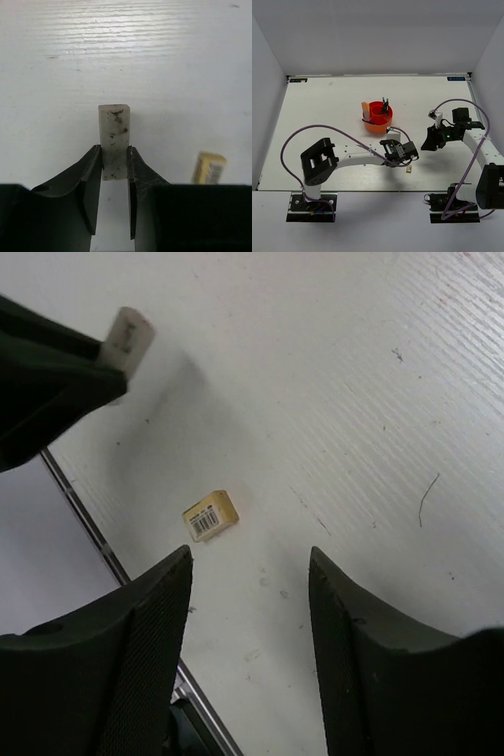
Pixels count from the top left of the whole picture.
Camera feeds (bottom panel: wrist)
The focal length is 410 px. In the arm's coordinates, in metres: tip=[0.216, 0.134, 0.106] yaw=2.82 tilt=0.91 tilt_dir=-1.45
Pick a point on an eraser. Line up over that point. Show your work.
Eraser: pixel (127, 338)
Going straight down, the gripper lands at: (338, 526)
Gap right in the image ≈ -0.099 m
Gap up in the image ≈ 0.102 m
Image right, in the arm's axes = (cos(yaw), sin(yaw)) = (cos(2.82), sin(2.82)) = (-0.949, 0.316)
Image up, in the arm's axes = (-sin(yaw), cos(yaw)) = (-0.316, -0.949)
Move = gap right × image right + gap up × image up = -0.099 × (-0.949, 0.316) + 0.102 × (-0.316, -0.949) = (0.062, -0.128) m
Goal = tip + move = (0.216, 0.134) + (0.062, -0.128) = (0.278, 0.006) m
Length of the move = √(0.062² + (-0.128)²) = 0.142 m
Lined up to begin with (within 0.02 m)? 0.142 ≥ 0.02, so no
